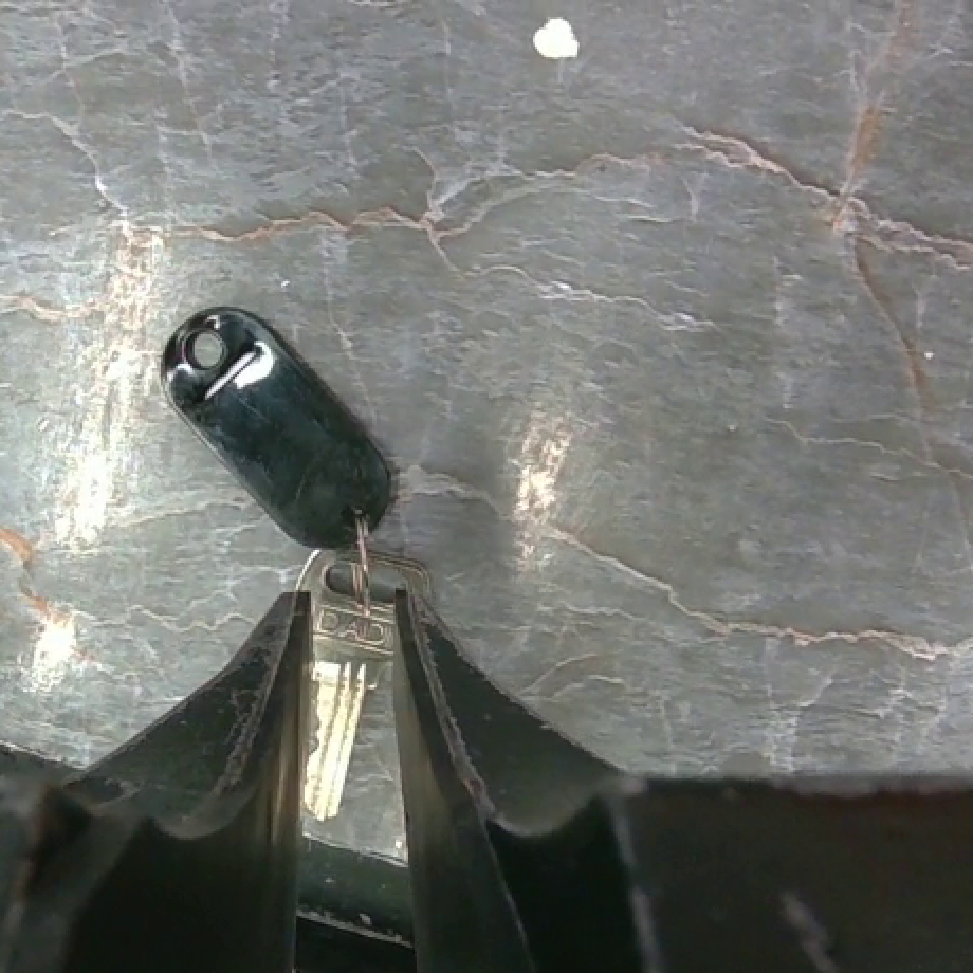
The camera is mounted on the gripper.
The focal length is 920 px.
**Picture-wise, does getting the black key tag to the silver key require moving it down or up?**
Down

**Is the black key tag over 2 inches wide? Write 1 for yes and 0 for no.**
0

